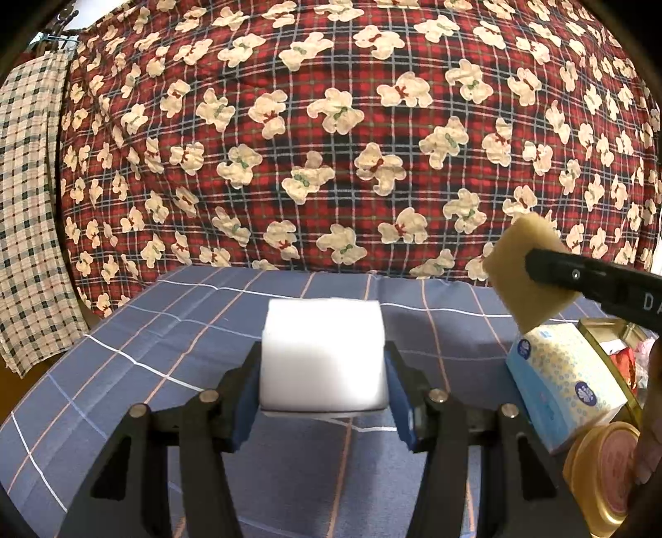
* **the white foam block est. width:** 0.052 metres
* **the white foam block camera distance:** 0.103 metres
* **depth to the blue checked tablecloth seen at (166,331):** 0.267 metres
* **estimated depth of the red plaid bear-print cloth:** 0.295 metres
